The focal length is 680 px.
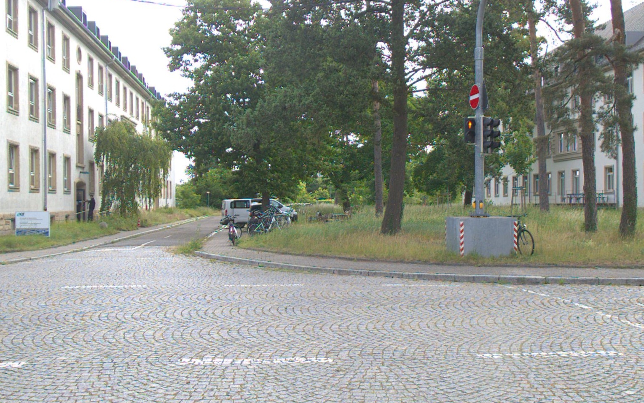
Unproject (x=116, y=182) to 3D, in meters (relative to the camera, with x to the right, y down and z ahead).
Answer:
(-13.88, -1.24, 45.86)

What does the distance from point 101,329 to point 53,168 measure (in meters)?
32.7

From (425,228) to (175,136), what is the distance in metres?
15.6

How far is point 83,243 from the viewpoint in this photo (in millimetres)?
28886

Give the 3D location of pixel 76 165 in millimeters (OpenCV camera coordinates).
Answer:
(-15455, -2143, 42548)

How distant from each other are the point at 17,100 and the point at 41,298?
24210 mm

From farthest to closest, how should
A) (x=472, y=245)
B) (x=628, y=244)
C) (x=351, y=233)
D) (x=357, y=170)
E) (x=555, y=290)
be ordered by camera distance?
(x=357, y=170), (x=351, y=233), (x=628, y=244), (x=472, y=245), (x=555, y=290)

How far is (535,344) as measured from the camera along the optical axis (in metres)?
7.41

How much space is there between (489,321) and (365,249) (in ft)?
32.9

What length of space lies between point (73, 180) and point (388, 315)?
36.8 meters

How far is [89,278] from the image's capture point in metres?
14.5

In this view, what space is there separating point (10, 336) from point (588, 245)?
49.1 feet

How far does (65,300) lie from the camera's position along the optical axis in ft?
35.3

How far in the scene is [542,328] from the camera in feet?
27.2

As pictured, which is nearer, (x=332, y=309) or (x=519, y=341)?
(x=519, y=341)

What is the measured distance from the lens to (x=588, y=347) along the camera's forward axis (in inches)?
284

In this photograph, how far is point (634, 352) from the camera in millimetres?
6964

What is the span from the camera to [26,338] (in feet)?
25.5

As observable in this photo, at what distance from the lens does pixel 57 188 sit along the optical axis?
38531 mm

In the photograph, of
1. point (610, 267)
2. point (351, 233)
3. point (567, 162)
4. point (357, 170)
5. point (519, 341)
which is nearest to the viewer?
point (519, 341)

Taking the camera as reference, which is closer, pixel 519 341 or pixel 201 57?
pixel 519 341

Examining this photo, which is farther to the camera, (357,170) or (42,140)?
(357,170)

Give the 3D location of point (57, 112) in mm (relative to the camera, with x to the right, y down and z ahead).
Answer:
(-15142, -4859, 38718)
